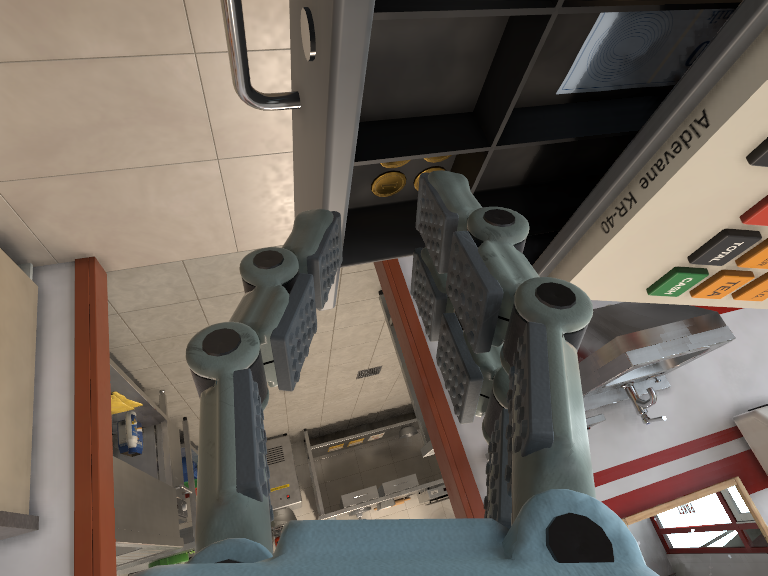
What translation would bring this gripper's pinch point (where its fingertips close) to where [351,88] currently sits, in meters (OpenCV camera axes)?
(-0.010, -0.058, 0.022)

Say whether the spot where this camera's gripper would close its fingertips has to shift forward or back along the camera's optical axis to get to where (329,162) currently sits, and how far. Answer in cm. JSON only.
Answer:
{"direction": "forward", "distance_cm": 5.2}

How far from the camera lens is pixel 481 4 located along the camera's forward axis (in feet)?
0.67

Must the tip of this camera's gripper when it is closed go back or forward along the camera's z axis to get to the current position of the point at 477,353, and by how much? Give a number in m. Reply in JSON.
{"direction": "back", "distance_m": 0.039}

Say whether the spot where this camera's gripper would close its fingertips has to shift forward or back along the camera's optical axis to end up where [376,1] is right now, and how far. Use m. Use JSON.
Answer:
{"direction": "forward", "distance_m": 0.049}

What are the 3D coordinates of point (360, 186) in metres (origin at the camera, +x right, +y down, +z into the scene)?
(-0.016, -0.070, 0.331)

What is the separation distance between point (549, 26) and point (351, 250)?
17.7cm

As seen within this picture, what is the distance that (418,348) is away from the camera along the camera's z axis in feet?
5.61

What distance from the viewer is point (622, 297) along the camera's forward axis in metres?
0.35

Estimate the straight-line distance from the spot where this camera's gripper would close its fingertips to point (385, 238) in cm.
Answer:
19.8

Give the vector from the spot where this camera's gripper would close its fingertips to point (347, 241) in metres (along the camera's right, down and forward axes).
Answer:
(-0.024, -0.021, 0.190)

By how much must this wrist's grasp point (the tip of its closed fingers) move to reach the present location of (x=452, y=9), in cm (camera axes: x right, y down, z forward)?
(3.0, -10.5, 5.5)

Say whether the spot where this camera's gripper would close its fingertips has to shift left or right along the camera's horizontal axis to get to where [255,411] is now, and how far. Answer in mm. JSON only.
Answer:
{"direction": "left", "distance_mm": 23}

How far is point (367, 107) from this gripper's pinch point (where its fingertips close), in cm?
15.5

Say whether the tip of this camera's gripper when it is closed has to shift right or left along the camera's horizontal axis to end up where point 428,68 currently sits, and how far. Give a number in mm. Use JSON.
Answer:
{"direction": "right", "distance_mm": 26}

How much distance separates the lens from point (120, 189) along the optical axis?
1.47m

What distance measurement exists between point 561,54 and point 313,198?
16.9 centimetres

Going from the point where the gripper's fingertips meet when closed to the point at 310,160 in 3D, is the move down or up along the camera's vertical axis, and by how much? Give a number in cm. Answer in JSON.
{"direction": "up", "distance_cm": 5.1}

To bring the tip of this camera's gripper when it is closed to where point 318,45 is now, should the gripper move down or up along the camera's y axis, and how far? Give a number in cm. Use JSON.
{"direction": "up", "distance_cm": 7.5}

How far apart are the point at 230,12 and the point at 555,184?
0.951 ft
